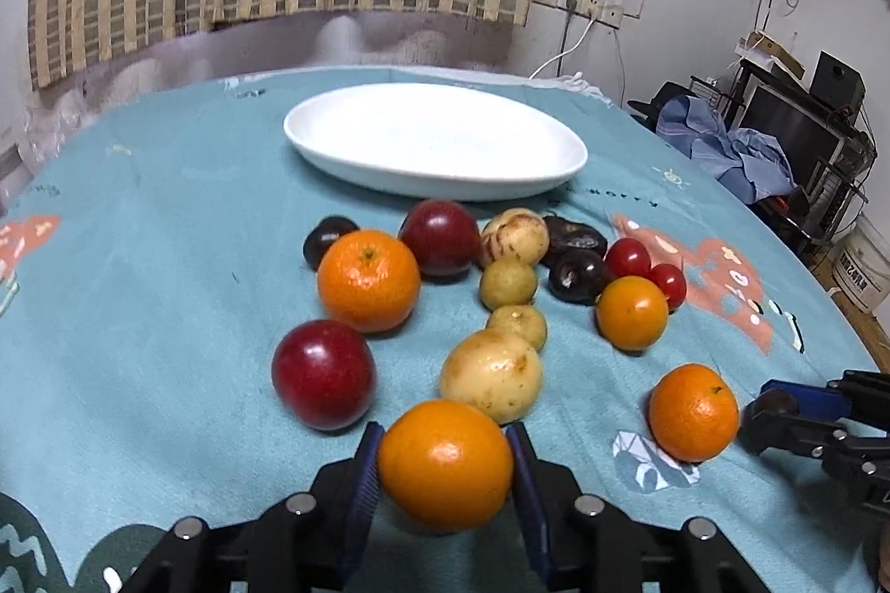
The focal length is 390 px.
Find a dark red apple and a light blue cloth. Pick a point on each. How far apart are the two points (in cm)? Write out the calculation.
Dark red apple: at (323, 363), depth ~ 12.0 cm
Light blue cloth: at (116, 406), depth ~ 12.0 cm
Gap across the image ~ 10.4 cm
Depth gap = 12.0 - 12.0 = 0.0 cm
Distance = sqrt(gap across the image**2 + depth gap**2) = sqrt(10.4**2 + 0.0**2) = 10.4 cm
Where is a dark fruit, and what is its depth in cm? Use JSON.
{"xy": [333, 227], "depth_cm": 18.2}
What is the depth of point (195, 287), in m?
0.170
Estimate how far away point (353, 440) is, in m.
0.135
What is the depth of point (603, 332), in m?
0.182
